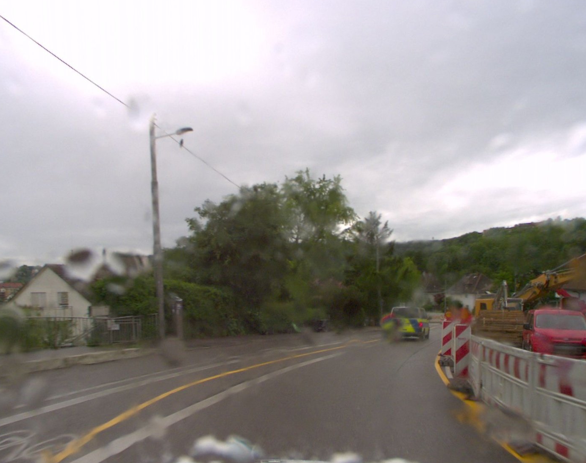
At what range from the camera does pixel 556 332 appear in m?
14.1

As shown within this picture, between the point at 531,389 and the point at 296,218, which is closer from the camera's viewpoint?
the point at 531,389

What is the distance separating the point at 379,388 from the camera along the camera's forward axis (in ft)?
25.4

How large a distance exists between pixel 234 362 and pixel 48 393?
17.2 ft

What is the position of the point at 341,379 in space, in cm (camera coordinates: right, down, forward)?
(104, 316, 873)

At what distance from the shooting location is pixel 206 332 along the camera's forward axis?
62.1ft

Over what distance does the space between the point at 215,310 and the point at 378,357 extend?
30.5 feet

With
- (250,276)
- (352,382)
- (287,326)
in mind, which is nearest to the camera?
(352,382)

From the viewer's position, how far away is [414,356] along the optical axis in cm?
1341

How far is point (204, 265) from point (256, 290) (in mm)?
3807

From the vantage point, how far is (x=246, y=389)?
7.14m

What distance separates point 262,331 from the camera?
23430 millimetres

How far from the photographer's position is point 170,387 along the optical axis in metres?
7.05

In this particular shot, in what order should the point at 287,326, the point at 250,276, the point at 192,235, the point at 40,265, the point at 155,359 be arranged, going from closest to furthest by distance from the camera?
the point at 155,359 < the point at 250,276 < the point at 192,235 < the point at 287,326 < the point at 40,265

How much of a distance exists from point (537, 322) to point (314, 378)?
12420 mm

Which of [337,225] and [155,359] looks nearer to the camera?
[155,359]

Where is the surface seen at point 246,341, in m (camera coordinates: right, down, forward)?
(-2.07, 4.76, 17.51)

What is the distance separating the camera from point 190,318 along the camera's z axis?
17.9 metres

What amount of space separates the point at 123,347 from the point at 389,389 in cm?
848

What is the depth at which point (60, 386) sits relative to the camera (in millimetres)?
6759

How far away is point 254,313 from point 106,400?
17.3 metres

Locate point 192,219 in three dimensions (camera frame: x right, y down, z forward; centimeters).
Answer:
(-624, -74, 2509)

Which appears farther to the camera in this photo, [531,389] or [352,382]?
[352,382]
